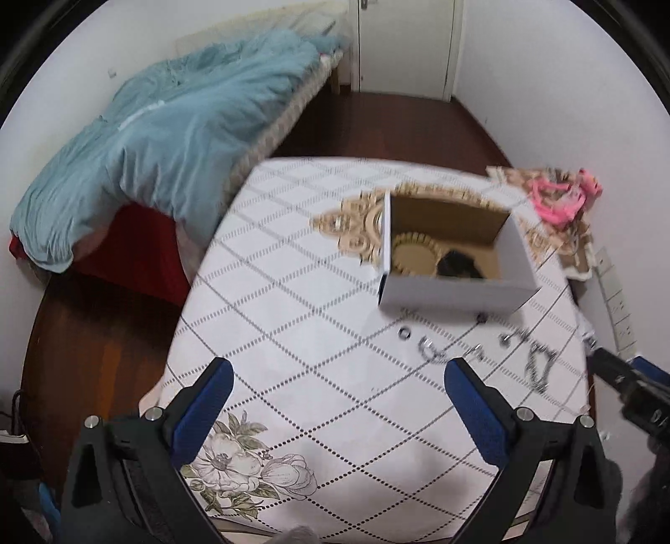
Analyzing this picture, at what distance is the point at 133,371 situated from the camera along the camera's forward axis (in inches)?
26.02

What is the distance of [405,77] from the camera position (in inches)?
65.57

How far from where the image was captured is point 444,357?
0.256 meters

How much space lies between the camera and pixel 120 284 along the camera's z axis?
598 mm

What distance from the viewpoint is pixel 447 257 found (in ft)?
0.938

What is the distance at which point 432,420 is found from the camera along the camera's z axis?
0.729 ft

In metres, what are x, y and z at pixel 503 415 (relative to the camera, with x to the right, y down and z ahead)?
(0.055, 0.043, 0.063)

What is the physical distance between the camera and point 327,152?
4.094ft

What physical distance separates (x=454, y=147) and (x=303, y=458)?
166.9cm

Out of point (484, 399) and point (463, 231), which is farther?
point (463, 231)

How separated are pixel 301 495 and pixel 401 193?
0.351m

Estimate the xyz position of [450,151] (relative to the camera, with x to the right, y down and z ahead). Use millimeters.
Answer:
(675, -789, 1273)

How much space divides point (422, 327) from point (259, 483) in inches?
9.59

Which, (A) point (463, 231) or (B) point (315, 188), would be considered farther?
(B) point (315, 188)

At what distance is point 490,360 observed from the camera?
0.249 metres

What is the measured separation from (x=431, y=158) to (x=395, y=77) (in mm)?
1226

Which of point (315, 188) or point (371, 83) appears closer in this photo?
point (315, 188)
